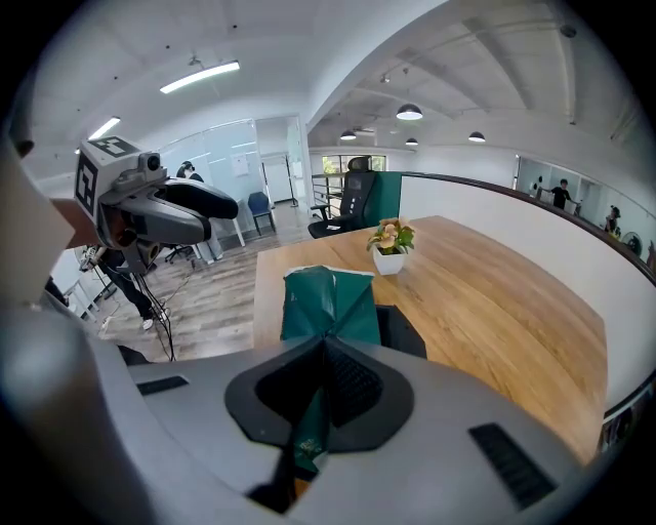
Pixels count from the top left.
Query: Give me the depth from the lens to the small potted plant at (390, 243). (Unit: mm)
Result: 343 millimeters
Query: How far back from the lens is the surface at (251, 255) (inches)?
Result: 89.7 inches
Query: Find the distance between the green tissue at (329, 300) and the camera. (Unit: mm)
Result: 118 millimeters
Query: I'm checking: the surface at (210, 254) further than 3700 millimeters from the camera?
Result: no
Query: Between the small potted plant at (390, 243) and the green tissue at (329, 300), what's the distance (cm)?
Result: 27.4 centimeters
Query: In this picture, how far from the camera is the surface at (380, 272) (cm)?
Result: 40.9 centimeters
